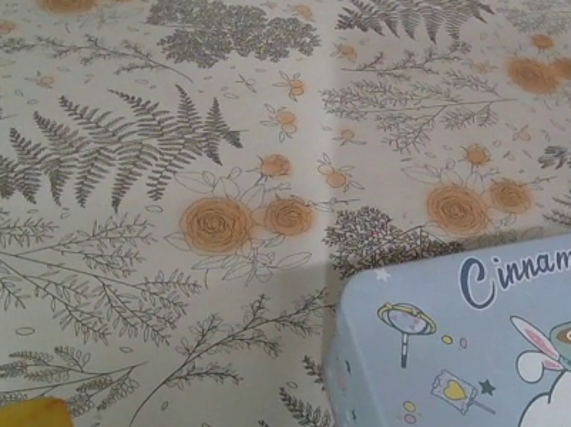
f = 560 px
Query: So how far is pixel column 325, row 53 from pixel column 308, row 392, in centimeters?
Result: 26.4 centimeters.
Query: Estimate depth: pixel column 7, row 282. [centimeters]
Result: 28.6 centimeters.
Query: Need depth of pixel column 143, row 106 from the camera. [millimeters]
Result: 371 millimeters.
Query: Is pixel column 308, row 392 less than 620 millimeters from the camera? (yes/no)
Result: Yes.
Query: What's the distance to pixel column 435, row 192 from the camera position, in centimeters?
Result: 34.7 centimeters.
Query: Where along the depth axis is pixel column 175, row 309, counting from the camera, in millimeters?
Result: 284 millimeters.
